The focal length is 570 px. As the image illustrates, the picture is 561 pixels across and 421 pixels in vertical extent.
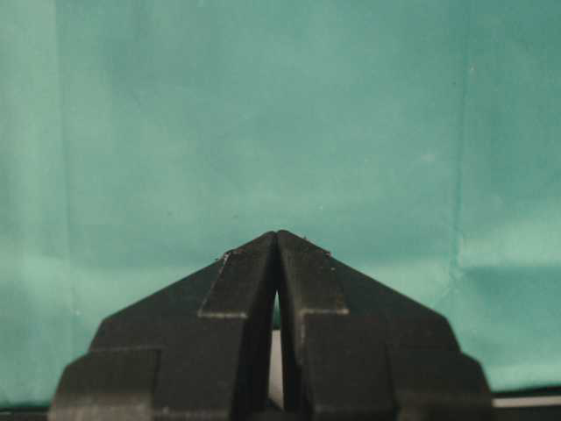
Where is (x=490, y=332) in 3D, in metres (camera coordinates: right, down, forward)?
(0.142, 0.076, 0.380)

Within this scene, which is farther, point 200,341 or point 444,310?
point 444,310

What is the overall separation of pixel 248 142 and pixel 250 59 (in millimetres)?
49

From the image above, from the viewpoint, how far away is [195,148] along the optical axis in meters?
0.344

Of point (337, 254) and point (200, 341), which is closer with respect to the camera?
point (200, 341)

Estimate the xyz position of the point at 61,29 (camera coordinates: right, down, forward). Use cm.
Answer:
(-12.3, -10.8, 32.5)

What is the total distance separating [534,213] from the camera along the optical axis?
0.368 meters

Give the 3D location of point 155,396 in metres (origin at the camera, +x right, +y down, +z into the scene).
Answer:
(-0.016, 0.024, 0.076)

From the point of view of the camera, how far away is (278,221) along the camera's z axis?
35.6 cm

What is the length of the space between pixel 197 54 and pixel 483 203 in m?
0.200

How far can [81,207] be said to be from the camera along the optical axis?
1.130 feet

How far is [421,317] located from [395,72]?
276 millimetres

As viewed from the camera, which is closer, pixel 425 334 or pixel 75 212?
pixel 425 334

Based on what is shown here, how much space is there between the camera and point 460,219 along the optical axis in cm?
36.5

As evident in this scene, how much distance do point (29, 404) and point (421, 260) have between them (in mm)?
267

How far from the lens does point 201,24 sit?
0.331 meters

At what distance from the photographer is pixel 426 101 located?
0.350 m

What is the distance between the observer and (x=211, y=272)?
114 millimetres

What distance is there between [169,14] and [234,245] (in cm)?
14.2

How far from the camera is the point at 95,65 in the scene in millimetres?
330

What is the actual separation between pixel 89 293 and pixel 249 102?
154mm
